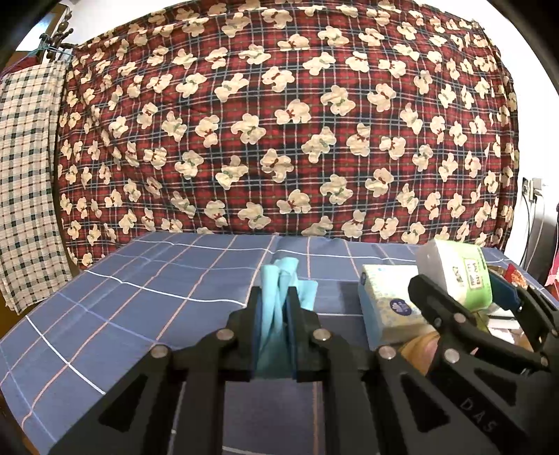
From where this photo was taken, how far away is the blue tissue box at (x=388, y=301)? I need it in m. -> ~0.195 m
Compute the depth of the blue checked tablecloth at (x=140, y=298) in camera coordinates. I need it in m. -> ~0.266 m
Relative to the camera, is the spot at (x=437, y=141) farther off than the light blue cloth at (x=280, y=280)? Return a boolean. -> true
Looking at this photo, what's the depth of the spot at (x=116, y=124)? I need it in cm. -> ~41.7 cm
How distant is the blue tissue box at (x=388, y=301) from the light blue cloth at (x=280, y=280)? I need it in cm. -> ~15.3 cm
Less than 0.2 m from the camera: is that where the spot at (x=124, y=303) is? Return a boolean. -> false
